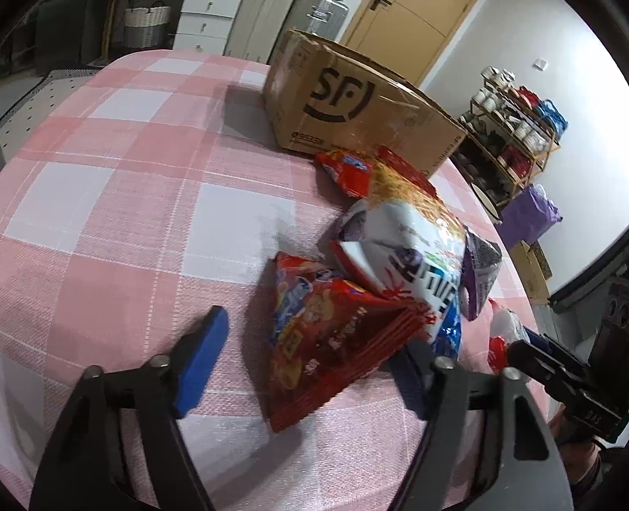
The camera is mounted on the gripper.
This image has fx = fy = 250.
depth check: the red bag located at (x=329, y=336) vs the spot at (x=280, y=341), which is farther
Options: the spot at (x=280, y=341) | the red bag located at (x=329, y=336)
the spot at (x=280, y=341)

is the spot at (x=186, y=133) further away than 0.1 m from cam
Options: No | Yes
Yes

